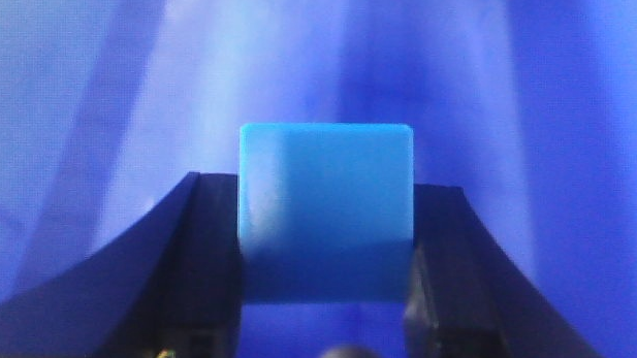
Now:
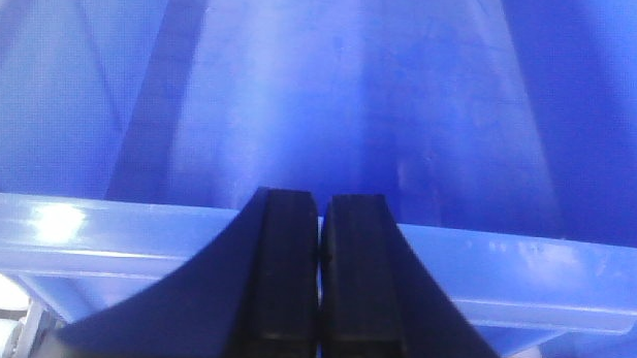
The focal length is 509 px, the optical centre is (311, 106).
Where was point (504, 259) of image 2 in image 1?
out of view
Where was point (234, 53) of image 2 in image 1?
[183, 113]
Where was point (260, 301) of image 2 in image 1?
on the gripper
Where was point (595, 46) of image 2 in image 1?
[617, 166]
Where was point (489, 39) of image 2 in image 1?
[492, 98]
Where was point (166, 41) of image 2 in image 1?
[99, 95]
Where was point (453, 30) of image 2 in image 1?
[451, 84]
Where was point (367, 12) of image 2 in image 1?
[350, 56]
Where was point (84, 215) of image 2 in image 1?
out of view
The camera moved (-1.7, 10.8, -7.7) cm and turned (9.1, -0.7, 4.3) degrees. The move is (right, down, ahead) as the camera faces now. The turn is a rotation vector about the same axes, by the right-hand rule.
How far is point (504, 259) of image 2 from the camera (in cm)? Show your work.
In image 1: out of view, so can't triangulate
Depth by eye ≈ 15.8 cm
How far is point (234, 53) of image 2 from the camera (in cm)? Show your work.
In image 1: (183, 113)
Lens distortion: small
Corrected for the turn = (183, 113) rotated by (-9.1, 0.7, -4.3) degrees = (192, 204)
Shift in y = 204 − 53 = 151 px
Pixels from centre = 204 − 106 = 98 px
Depth = (focal length × move down − pixels from centre × move ahead) / shift = (509 × 10.8 − 98 × (-7.7)) / 151 = (5497.2 − (-754.6)) / 151 = 6251.8 / 151 = 41.4 cm
